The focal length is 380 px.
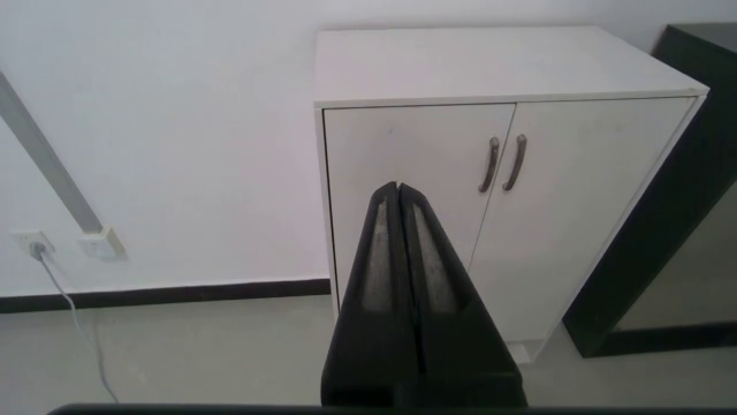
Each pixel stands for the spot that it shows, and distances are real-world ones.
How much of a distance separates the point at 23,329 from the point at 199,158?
789mm

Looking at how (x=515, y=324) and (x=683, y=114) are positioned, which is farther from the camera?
(x=515, y=324)

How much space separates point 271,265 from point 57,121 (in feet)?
1.838

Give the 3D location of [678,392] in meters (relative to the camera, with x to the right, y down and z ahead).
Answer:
(0.810, 0.472, 0.970)

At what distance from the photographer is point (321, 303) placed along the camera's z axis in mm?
1115

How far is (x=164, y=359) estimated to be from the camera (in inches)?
39.25

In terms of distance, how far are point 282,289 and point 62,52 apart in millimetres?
735

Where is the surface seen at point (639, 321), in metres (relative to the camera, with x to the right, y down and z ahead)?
(0.654, 0.264, 0.896)

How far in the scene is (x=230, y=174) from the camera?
2.702 feet

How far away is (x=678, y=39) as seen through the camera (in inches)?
26.41

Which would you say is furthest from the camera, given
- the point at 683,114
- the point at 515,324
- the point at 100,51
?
the point at 515,324

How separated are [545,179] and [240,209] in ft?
2.157

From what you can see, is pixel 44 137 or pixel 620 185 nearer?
pixel 620 185

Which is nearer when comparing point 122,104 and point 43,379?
point 122,104

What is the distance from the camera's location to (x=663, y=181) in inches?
27.94

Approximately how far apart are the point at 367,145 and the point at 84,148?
631mm

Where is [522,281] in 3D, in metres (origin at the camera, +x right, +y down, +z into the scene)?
(0.303, 0.138, 0.736)

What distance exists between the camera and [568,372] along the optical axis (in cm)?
99.8

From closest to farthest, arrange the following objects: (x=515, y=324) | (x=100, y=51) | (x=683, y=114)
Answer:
(x=683, y=114), (x=100, y=51), (x=515, y=324)

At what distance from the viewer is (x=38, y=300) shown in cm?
104.7

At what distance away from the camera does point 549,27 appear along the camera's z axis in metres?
0.666

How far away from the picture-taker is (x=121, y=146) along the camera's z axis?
756mm

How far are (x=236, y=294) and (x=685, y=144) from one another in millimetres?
1098
